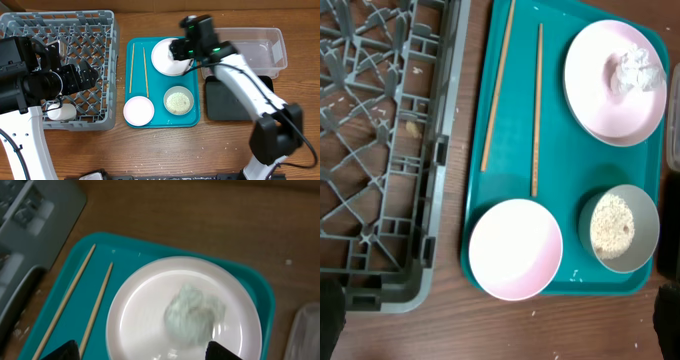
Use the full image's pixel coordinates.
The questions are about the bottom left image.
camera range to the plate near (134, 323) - 10.4 in
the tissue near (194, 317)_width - 2.5 in
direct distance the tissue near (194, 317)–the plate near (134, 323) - 3.1 in
